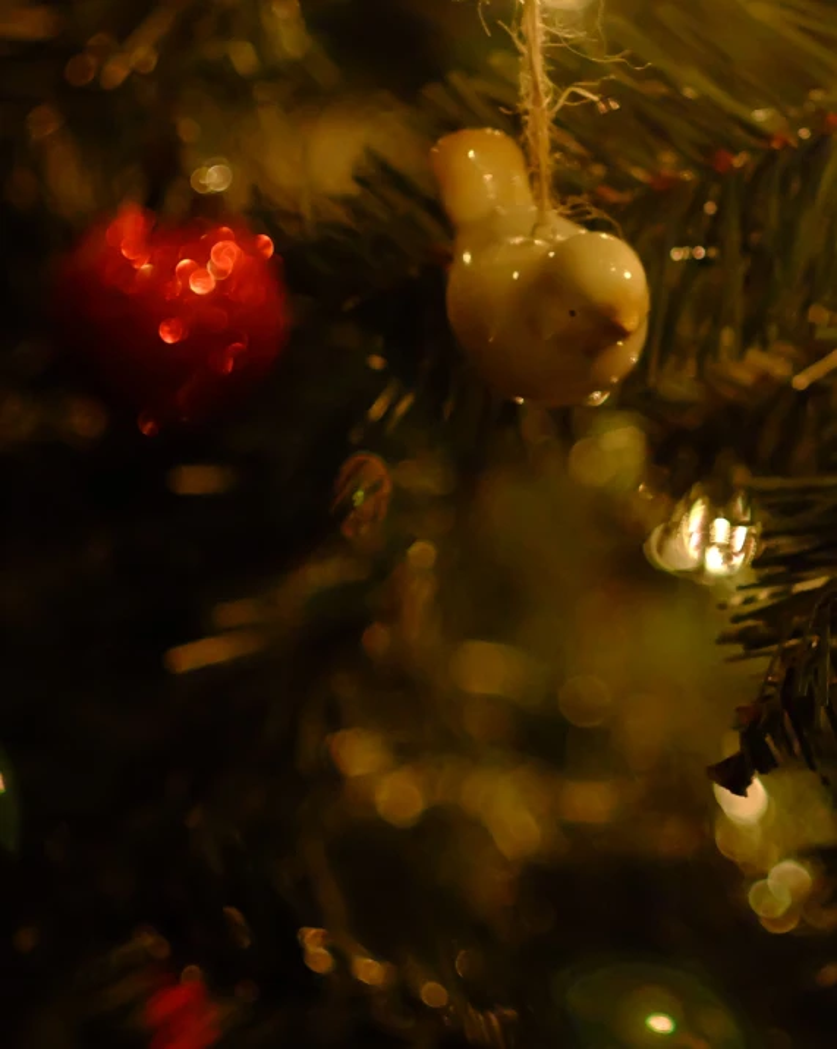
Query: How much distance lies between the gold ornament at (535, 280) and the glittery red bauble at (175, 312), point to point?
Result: roughly 8.8 centimetres
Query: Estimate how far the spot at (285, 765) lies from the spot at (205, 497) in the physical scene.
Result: roughly 7.6 centimetres
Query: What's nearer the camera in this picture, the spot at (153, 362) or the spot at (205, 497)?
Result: the spot at (153, 362)
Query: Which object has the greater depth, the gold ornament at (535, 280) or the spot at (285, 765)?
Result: the spot at (285, 765)
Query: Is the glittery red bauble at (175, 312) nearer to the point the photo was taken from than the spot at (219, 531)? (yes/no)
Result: yes
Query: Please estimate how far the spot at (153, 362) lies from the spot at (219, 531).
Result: roughly 7.2 centimetres
